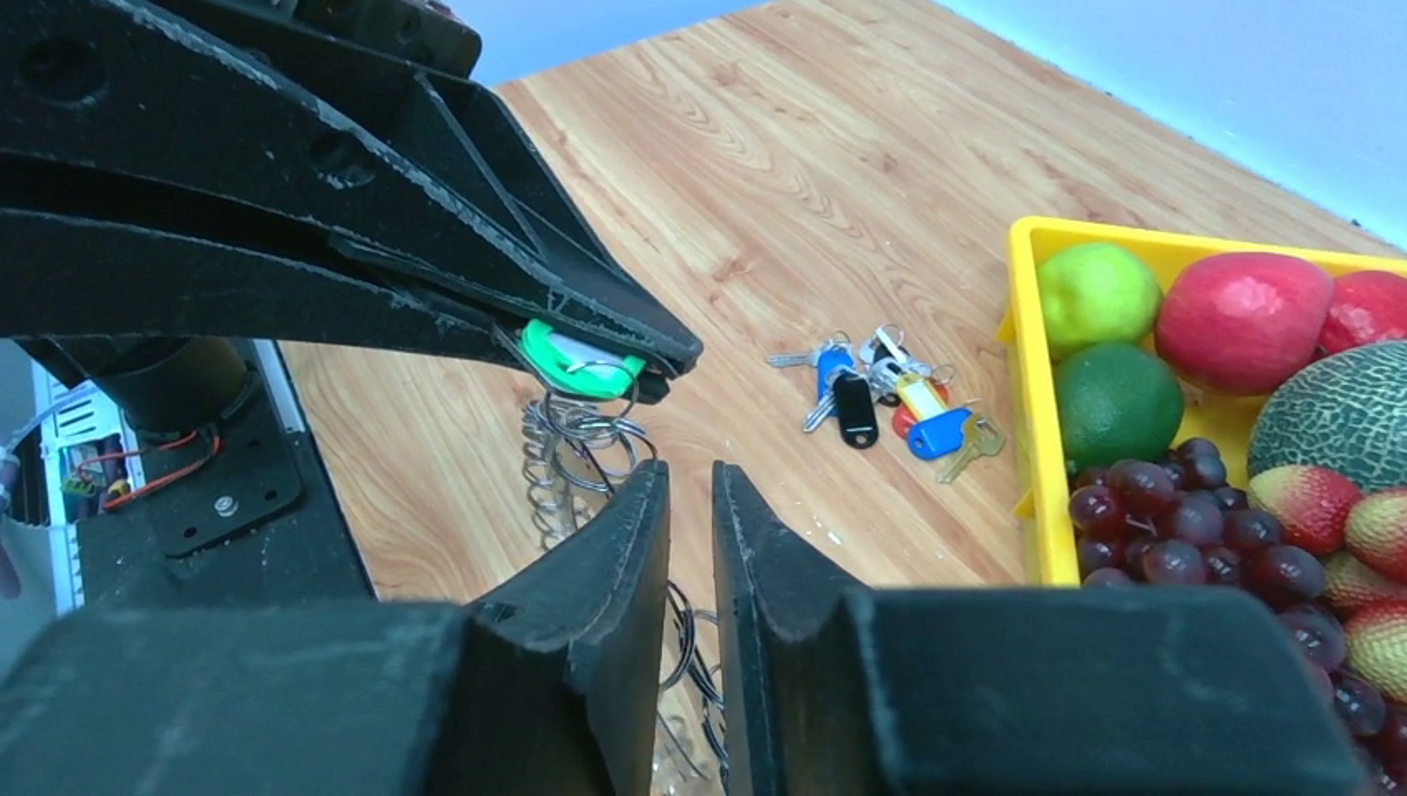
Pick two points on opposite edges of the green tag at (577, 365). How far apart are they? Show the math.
Real size ~ 2.2 cm
Edge pixels: (520, 344), (631, 385)
Size in the image = sqrt((631 - 520)**2 + (385 - 344)**2) = 118 px
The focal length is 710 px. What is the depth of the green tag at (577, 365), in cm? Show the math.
Depth = focal length * real size / size in the image = 710 * 2.2 / 118 = 13.2 cm
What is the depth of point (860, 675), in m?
0.03
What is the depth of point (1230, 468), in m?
0.39
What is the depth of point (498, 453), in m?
0.40
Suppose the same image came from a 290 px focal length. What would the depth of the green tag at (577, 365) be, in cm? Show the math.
Depth = focal length * real size / size in the image = 290 * 2.2 / 118 = 5.4 cm
